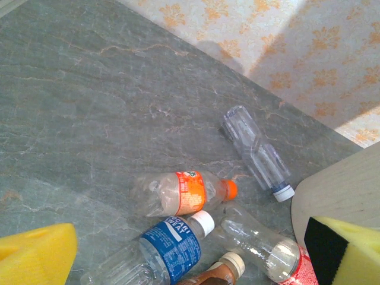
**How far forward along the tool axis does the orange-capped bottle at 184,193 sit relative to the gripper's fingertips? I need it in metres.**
About 0.167 metres, forward only.

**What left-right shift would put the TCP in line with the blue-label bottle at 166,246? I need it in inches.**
Should be 1.0 inches to the left.

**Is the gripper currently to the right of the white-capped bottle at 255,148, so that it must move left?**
no

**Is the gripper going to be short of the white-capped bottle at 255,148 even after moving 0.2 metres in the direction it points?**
yes

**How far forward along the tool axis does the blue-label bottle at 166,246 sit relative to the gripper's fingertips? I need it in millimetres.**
That'd be 105 millimetres.

